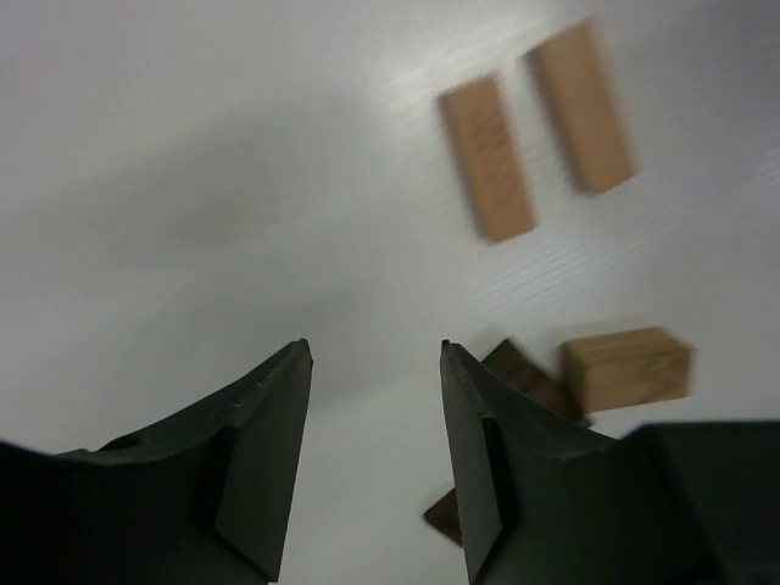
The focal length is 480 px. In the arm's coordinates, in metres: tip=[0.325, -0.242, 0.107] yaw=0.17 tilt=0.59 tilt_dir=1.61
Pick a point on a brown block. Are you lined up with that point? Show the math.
Brown block: pixel (472, 106)
Going straight down, the gripper lands at: (363, 271)
Gap right in the image ≈ 0.050 m
Gap up in the image ≈ 0.080 m
Image right, in the arm's axes = (cos(yaw), sin(yaw)) = (cos(0.17), sin(0.17)) = (0.986, 0.169)
Image up, in the arm's axes = (-sin(yaw), cos(yaw)) = (-0.169, 0.986)
Move = gap right × image right + gap up × image up = 0.050 × (0.986, 0.169) + 0.080 × (-0.169, 0.986) = (0.036, 0.087) m
Goal = tip + move = (0.325, -0.242) + (0.036, 0.087) = (0.361, -0.155) m
Length of the move = √(0.036² + 0.087²) = 0.094 m
Lined up (within 0.02 m)? 0.094 ≥ 0.02, so no
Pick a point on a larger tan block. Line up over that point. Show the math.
Larger tan block: pixel (640, 366)
Going straight down, the gripper lands at: (363, 271)
Gap right in the image ≈ 0.144 m
Gap up in the image ≈ -0.049 m
Image right, in the arm's axes = (cos(yaw), sin(yaw)) = (cos(0.17), sin(0.17)) = (0.986, 0.169)
Image up, in the arm's axes = (-sin(yaw), cos(yaw)) = (-0.169, 0.986)
Move = gap right × image right + gap up × image up = 0.144 × (0.986, 0.169) + (-0.049) × (-0.169, 0.986) = (0.150, -0.024) m
Goal = tip + move = (0.325, -0.242) + (0.150, -0.024) = (0.475, -0.266) m
Length of the move = √(0.150² + (-0.024)²) = 0.152 m
Lined up before the move (within 0.02 m)? 0.152 ≥ 0.02, so no
